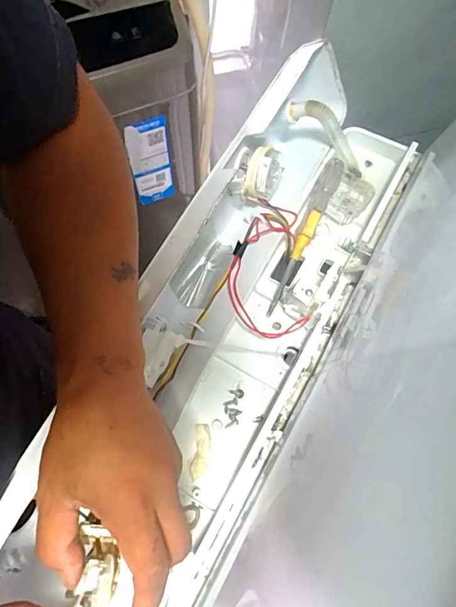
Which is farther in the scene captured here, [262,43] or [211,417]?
[262,43]

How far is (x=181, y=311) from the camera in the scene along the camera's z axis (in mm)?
445

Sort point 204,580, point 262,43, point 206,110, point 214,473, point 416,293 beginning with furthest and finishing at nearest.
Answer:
point 262,43 > point 206,110 > point 416,293 > point 214,473 > point 204,580

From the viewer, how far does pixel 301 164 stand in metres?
0.501

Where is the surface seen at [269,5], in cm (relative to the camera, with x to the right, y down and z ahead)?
(10.2, -72.4, 96.1)

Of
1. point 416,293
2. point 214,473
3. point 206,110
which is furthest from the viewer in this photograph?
point 206,110

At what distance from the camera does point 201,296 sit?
0.444m

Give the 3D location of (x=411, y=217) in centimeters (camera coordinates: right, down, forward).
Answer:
(20.1, -9.5, 43.5)

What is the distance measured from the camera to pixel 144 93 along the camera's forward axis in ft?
1.703

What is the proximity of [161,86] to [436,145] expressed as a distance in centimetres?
34.4

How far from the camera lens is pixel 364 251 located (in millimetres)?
422

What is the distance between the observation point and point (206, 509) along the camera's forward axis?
370mm

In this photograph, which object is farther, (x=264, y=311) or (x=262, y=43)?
(x=262, y=43)

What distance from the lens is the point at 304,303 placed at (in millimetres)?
393

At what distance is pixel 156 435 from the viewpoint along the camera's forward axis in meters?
0.257

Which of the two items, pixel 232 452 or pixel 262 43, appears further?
pixel 262 43

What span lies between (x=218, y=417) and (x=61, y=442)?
0.608 feet

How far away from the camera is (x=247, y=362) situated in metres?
0.416

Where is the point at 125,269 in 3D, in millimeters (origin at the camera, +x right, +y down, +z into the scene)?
(-73, -24, 279)

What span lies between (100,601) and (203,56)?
25.84 inches

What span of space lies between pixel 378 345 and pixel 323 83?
0.322 metres

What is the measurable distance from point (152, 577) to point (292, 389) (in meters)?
0.198

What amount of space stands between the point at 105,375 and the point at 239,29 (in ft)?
4.469
